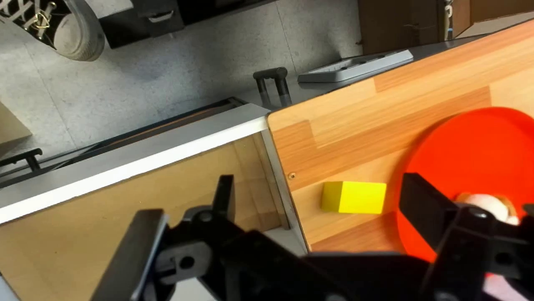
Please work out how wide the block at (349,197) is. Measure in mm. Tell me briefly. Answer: The real width of the block at (349,197) is roughly 30 mm.
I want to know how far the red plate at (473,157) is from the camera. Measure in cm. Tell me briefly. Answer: The red plate at (473,157) sits 31.6 cm from the camera.
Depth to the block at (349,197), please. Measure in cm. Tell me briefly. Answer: The block at (349,197) has a depth from the camera of 28.4 cm.
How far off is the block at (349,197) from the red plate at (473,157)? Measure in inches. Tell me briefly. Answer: As the crow flies, the red plate at (473,157) to the block at (349,197) is 5.7 in.
